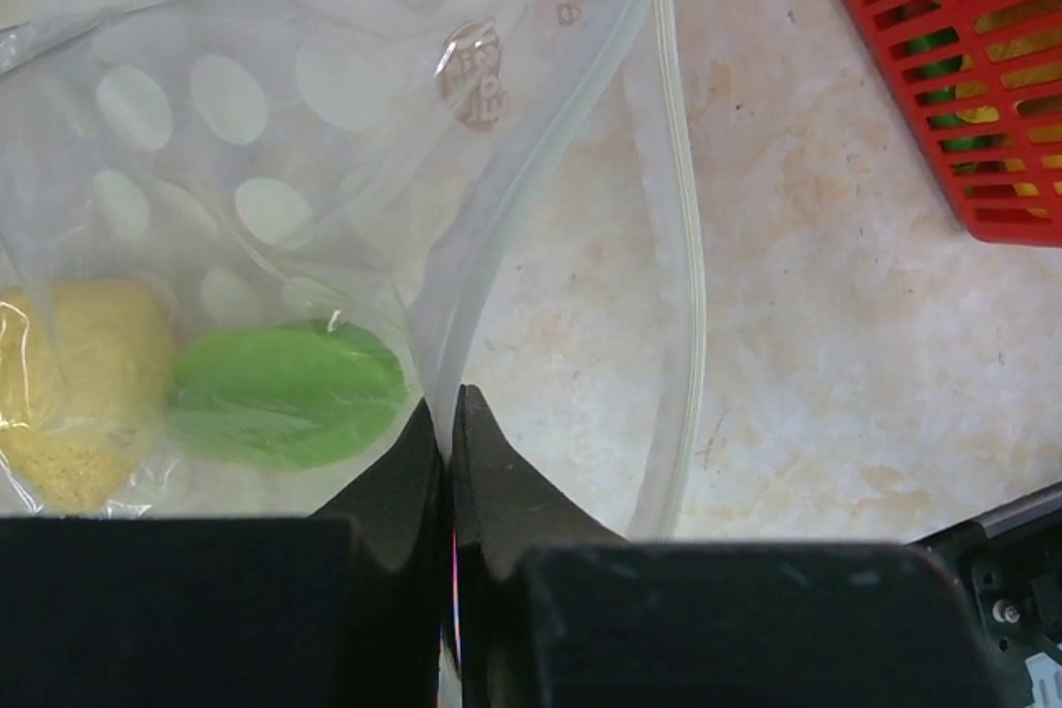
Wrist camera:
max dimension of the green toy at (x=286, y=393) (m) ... 0.096
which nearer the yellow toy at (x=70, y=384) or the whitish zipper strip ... yellow toy
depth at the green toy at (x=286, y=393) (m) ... 0.285
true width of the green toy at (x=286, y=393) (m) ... 0.058
